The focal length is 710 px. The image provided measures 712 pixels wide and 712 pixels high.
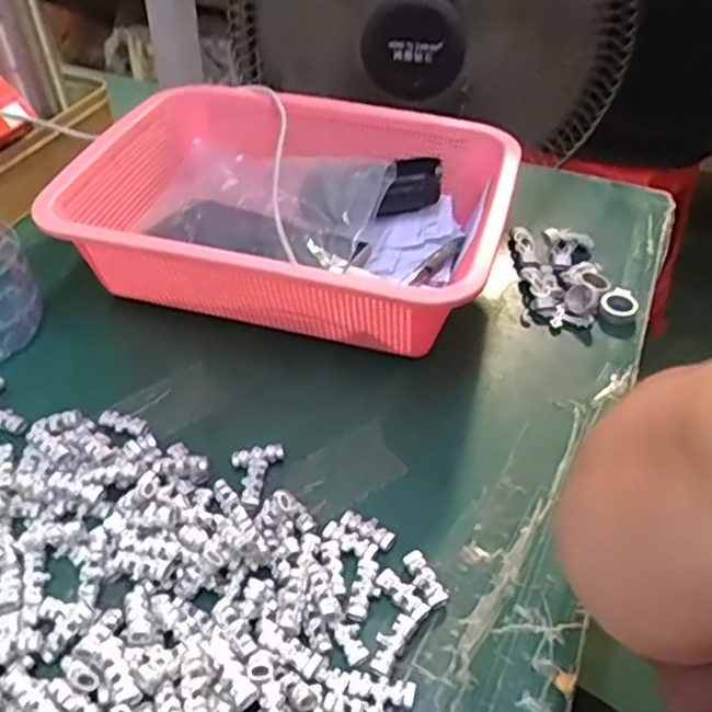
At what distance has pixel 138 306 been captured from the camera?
1.679 feet

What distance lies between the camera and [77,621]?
13.25 inches

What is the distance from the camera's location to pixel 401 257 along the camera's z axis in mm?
529

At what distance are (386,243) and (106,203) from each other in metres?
0.207

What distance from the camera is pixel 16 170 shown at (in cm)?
55.8

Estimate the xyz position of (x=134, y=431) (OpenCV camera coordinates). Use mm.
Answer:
(-133, 45, 427)

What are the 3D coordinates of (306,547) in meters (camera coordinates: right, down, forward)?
(-0.026, 0.100, 0.372)

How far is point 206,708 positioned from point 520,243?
39.8 centimetres

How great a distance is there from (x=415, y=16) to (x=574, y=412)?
15.32 inches

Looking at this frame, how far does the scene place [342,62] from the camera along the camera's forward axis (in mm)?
680

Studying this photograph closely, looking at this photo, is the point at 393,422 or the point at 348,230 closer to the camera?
the point at 393,422

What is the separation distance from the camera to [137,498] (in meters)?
0.380

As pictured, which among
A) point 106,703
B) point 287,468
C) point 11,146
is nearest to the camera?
point 106,703

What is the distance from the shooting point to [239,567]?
361mm

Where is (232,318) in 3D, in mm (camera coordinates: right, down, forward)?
(-86, -26, 496)

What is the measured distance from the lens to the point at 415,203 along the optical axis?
54.1cm

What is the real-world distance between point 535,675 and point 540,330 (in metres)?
0.240

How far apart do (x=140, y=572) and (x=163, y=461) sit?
0.224 ft

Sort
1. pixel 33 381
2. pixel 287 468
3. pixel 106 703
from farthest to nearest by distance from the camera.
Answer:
1. pixel 33 381
2. pixel 287 468
3. pixel 106 703

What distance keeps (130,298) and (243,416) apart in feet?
0.453

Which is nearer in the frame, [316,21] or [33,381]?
[33,381]

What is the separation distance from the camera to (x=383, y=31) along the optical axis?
648 millimetres
